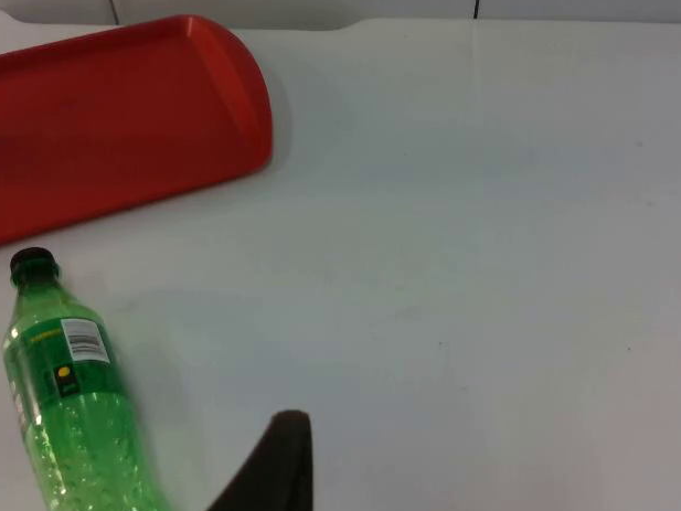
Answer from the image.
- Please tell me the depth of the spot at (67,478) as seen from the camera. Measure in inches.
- 14.0 inches
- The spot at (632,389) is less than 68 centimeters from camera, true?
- Yes
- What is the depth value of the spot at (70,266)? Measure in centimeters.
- 51.5 centimeters
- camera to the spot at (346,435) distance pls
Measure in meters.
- 0.420 meters
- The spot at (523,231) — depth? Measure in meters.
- 0.532 meters
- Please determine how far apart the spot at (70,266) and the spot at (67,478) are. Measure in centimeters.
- 20.3 centimeters
